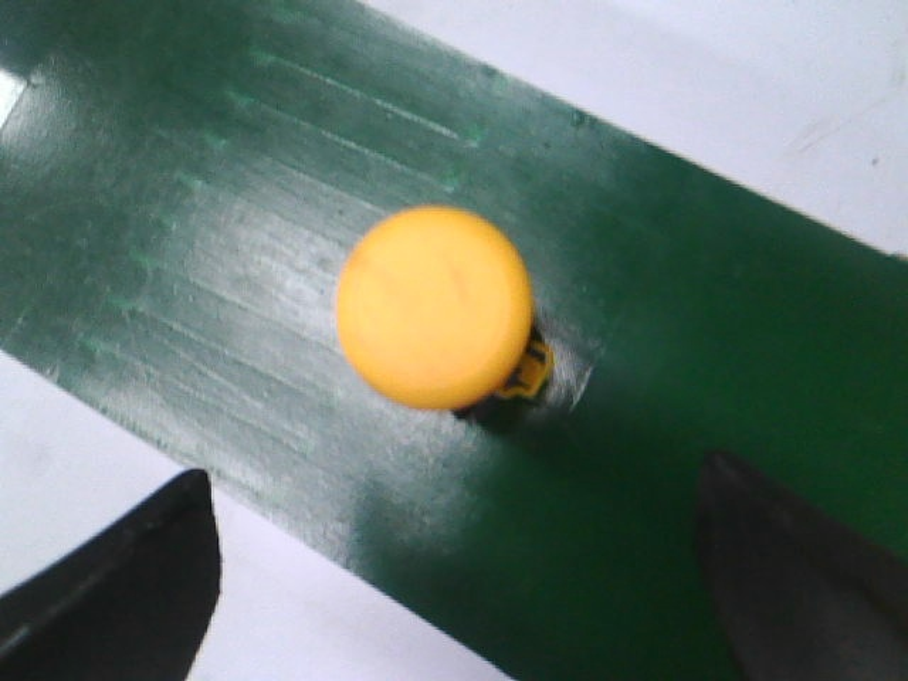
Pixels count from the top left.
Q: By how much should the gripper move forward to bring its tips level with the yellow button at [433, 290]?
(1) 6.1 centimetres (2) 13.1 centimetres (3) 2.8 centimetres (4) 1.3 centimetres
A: 3
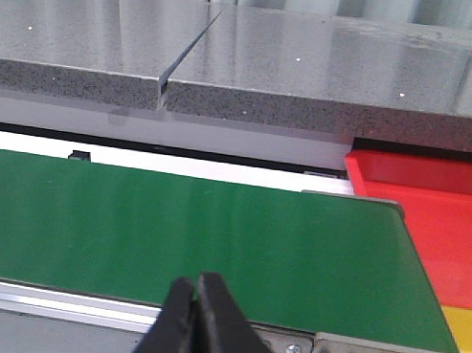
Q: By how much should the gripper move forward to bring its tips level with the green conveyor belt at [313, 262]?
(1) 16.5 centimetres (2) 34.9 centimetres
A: 1
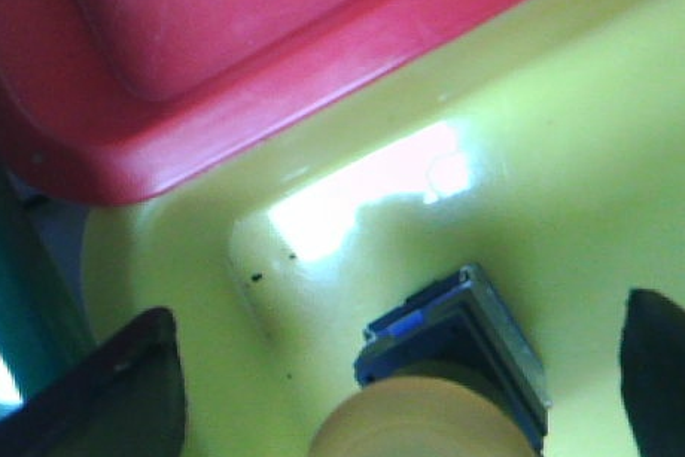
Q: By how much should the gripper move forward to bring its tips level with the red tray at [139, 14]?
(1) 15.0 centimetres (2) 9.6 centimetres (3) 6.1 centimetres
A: 2
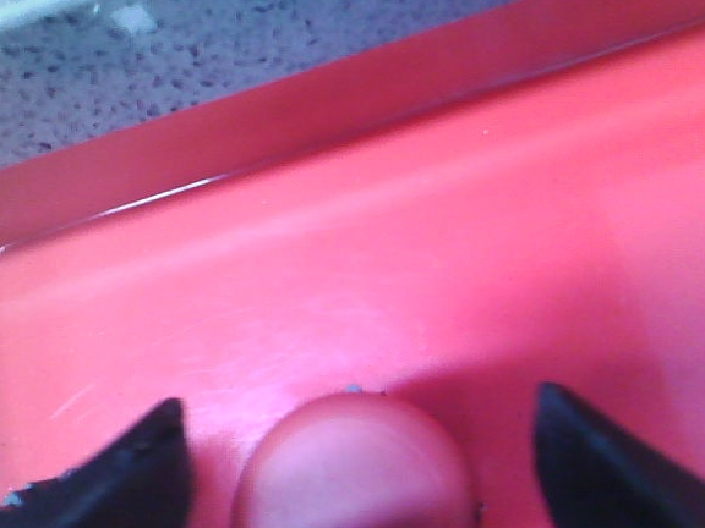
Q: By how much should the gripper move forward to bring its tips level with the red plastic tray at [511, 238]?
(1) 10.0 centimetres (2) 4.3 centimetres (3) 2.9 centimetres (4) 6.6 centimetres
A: 4
